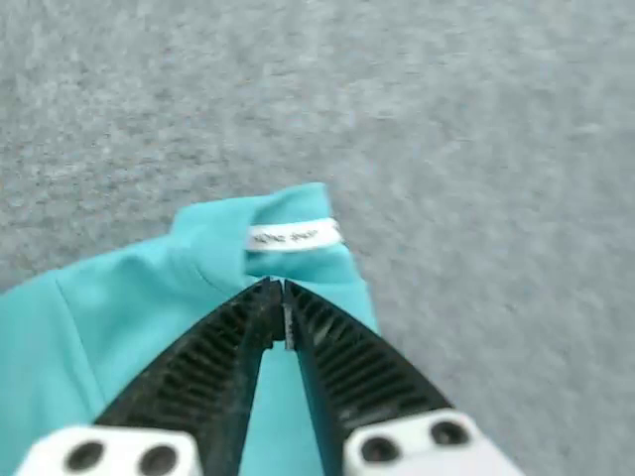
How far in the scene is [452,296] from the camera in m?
0.23

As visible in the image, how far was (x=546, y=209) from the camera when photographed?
0.828 ft

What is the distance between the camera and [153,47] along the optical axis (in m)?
0.20

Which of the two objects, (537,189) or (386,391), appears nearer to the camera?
(386,391)

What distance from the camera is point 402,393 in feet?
0.30

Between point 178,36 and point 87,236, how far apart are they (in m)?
0.10

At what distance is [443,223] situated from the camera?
23.1 cm

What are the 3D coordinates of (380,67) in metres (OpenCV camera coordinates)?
(0.035, -0.084, 0.231)

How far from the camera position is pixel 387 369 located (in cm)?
9.6

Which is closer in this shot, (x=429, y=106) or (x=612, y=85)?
(x=429, y=106)

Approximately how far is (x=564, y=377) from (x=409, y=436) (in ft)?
0.70

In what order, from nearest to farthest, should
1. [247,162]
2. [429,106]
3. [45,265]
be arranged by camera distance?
1. [45,265]
2. [247,162]
3. [429,106]

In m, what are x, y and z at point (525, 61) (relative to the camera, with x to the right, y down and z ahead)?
(0.121, -0.097, 0.258)

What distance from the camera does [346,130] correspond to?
0.22 meters

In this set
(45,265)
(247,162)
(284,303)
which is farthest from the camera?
(247,162)

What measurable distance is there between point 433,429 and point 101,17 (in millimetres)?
208

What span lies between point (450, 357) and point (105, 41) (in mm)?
218

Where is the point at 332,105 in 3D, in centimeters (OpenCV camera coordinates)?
(1.0, -6.2, 22.1)

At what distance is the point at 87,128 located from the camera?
19.1cm

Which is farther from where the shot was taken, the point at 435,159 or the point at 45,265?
the point at 435,159

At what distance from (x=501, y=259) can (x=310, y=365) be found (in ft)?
0.57

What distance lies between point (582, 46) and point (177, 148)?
0.24m

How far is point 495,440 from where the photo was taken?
232mm
